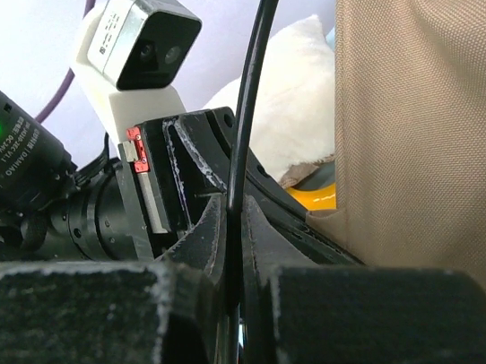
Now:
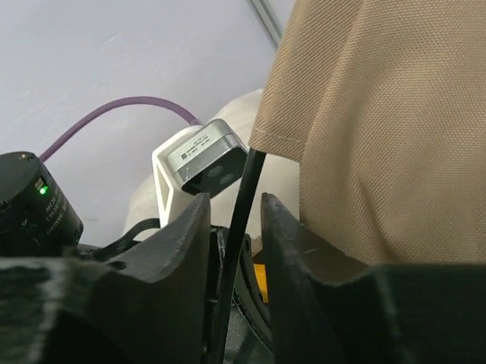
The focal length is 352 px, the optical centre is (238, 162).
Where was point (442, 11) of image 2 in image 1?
out of view
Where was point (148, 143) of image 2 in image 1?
[201, 75]
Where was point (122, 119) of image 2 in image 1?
hidden
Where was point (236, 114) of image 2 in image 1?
[285, 42]
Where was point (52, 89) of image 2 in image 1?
hidden
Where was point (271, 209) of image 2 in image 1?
on the gripper
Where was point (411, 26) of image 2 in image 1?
out of view
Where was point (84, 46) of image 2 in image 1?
out of view
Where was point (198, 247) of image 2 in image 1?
on the gripper
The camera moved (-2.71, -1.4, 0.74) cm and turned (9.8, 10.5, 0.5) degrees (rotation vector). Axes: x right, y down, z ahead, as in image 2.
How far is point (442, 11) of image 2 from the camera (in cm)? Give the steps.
Same point in image 1: out of view, so can't triangulate
Depth by eye ≈ 11.9 cm
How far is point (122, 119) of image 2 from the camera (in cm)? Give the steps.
Same point in image 1: hidden, so can't triangulate
Depth by eye ≈ 68.6 cm
